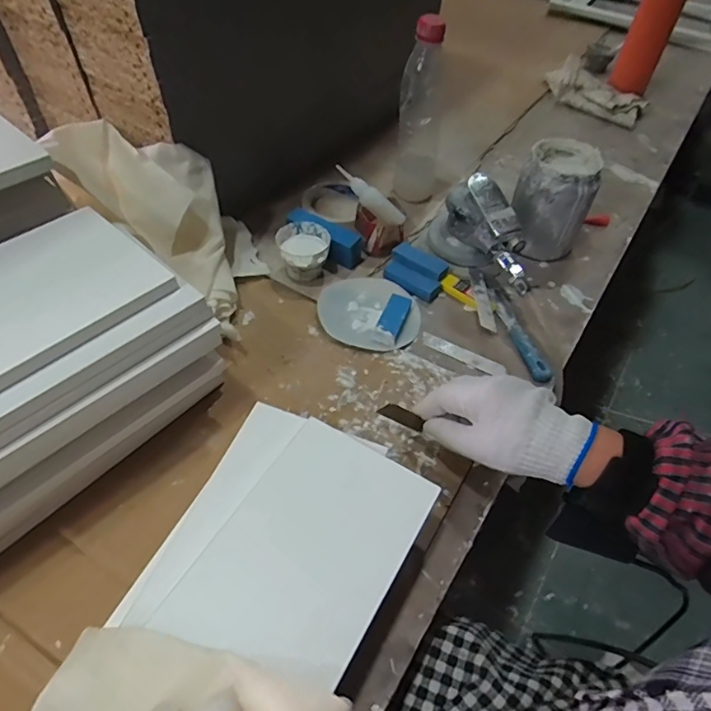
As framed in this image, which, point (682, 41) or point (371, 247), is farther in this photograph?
point (682, 41)

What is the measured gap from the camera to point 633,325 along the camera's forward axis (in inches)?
70.93

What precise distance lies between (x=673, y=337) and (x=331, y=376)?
1711 millimetres

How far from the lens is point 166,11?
35.80 inches

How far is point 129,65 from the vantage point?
49.3 centimetres

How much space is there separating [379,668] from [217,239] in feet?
1.491

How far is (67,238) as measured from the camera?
0.482 meters

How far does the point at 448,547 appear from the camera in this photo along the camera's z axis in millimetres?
417

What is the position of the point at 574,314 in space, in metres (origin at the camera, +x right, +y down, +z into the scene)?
(0.267, -0.050, 0.599)

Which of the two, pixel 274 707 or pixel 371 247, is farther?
pixel 371 247

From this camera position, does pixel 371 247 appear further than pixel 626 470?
Yes

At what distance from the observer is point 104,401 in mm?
428

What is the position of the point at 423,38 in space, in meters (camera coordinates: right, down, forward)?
(0.077, -0.357, 0.567)

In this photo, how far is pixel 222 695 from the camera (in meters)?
0.284

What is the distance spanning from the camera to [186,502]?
42.7 cm

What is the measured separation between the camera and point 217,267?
1.833 feet

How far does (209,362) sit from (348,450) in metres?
0.147

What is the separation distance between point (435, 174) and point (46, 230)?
1.640 feet

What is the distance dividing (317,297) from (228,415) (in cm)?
18.2

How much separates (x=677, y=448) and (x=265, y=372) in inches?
14.41

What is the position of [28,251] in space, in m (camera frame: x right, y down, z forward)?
(-0.300, -0.095, 0.476)

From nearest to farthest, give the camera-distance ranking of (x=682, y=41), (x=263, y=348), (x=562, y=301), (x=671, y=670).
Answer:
1. (x=671, y=670)
2. (x=263, y=348)
3. (x=562, y=301)
4. (x=682, y=41)

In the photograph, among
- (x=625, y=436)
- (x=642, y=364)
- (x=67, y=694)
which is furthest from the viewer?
(x=642, y=364)
